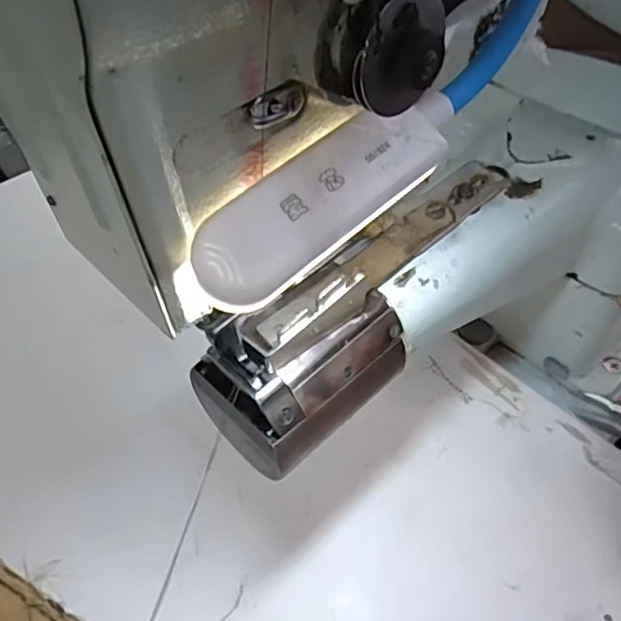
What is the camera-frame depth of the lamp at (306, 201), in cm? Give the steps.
Edge pixels: (198, 285), (452, 106)
Real span across the line of sight ≈ 8.2 cm
Apparent span = √((452 − 198)² + (285 − 106)²) = 311 px
Focal length ≈ 580 px
Depth = focal length × real span / apparent span = 580 × 8.2 / 311 = 15.3 cm
